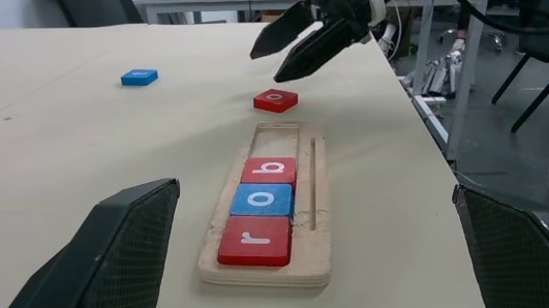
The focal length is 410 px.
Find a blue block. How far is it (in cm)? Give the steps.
Position in the image: (253, 198)
Opposite edges: (234, 199), (293, 200)
Size in the image = √((293 - 234)² + (200 - 199)²) = 59 px
Physical size ≈ 3.2 cm
Depth = focal length × physical size / size in the image = 410 × 3.2 / 59 = 22.2 cm
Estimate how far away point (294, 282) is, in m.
0.178
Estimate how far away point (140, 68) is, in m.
0.504
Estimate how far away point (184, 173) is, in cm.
27.3
